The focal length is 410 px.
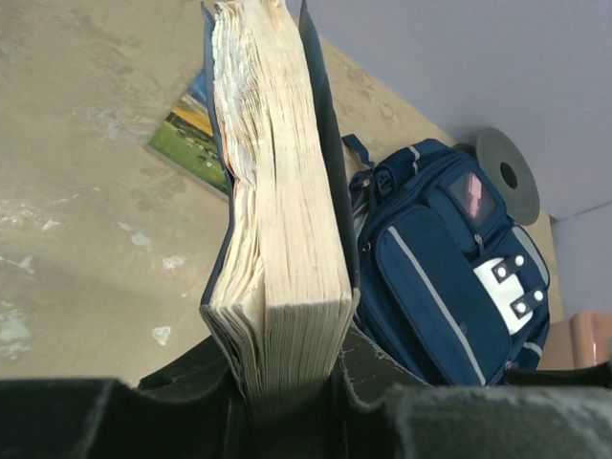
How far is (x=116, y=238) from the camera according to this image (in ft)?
1.262

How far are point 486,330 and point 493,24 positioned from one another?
0.457 metres

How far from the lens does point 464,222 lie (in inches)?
23.81

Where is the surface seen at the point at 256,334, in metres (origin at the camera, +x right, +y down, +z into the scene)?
(-0.009, 0.020, 0.078)

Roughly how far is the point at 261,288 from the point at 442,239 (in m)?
0.520

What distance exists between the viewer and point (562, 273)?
0.929 m

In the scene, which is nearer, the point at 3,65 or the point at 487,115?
the point at 3,65

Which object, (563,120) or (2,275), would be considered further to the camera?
(563,120)

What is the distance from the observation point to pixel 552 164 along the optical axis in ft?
2.767

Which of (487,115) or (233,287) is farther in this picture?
(487,115)

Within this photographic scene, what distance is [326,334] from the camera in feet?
0.263

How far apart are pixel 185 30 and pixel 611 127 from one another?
2.465ft

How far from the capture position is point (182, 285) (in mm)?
406

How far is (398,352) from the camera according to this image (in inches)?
18.17

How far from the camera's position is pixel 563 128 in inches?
29.89

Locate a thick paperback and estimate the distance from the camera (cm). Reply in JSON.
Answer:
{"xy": [278, 192], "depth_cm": 8.8}

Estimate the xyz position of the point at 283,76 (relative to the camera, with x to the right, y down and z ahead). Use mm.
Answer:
(-6, -39, 105)

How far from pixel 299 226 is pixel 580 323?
71.1cm
